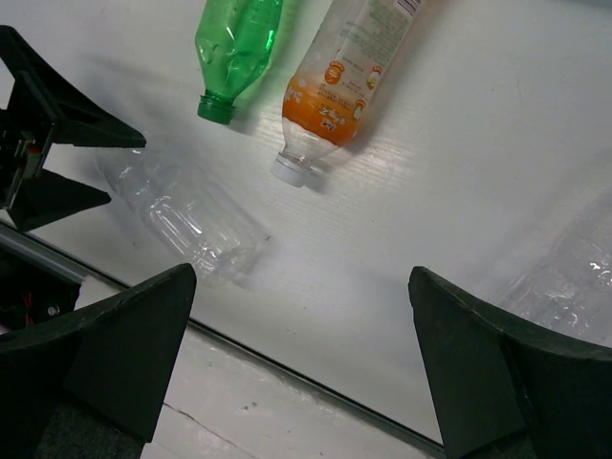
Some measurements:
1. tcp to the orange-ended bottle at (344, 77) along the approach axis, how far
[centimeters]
16.5
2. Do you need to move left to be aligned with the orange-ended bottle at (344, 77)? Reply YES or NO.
NO
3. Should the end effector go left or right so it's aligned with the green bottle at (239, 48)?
left
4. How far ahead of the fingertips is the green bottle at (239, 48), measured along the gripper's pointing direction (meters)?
0.230
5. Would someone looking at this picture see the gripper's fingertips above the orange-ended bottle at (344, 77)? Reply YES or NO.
NO
